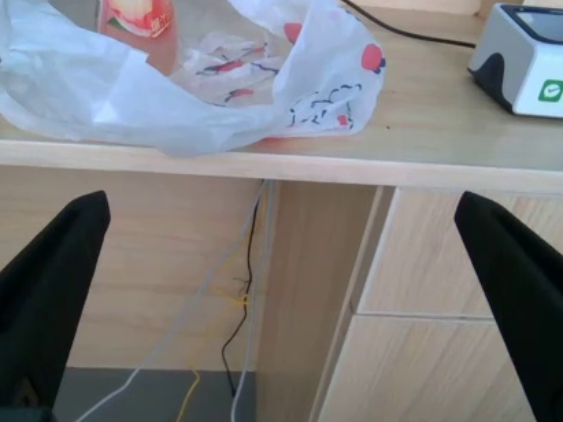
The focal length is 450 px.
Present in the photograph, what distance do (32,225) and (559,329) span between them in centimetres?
96.3

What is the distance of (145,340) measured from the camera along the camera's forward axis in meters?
1.083

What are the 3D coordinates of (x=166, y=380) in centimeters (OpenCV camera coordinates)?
(-29.9, 43.6, 111.3)

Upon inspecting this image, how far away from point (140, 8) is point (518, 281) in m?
0.339

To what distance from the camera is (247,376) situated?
1.141 metres

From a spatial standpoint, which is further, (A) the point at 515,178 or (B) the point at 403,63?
(B) the point at 403,63

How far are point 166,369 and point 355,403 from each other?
30.85 inches

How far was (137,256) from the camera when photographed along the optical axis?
0.933 meters

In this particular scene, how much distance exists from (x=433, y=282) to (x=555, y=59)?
0.204 m

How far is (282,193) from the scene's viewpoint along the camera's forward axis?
792mm

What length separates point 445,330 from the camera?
17.02 inches

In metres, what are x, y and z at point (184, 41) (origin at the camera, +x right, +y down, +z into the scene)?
(-0.097, -0.167, 0.436)

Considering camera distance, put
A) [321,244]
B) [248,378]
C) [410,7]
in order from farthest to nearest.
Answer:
[248,378] > [410,7] > [321,244]

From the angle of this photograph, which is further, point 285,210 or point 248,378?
point 248,378

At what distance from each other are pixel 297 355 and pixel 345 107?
39.2cm

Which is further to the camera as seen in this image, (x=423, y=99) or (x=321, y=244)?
(x=321, y=244)

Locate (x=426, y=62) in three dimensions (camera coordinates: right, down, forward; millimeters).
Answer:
(155, -160, 495)

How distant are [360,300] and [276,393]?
1.554ft

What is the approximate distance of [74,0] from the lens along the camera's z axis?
358mm

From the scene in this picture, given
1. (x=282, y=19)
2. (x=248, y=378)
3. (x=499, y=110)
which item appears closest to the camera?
(x=499, y=110)

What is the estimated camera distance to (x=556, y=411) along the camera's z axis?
0.087 meters

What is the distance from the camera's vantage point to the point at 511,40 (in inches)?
15.84

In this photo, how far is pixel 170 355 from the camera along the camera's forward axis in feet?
3.662
